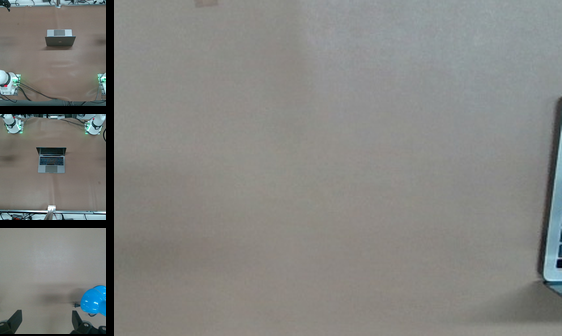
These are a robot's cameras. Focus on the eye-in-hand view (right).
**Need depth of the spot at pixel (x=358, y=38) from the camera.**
53.8 cm

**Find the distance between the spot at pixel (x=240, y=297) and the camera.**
57.0 cm

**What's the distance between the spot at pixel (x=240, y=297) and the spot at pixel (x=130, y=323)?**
13.4 cm

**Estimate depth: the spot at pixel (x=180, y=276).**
55.6 cm

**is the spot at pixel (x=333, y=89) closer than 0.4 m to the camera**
no

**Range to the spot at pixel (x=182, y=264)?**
55.4 cm

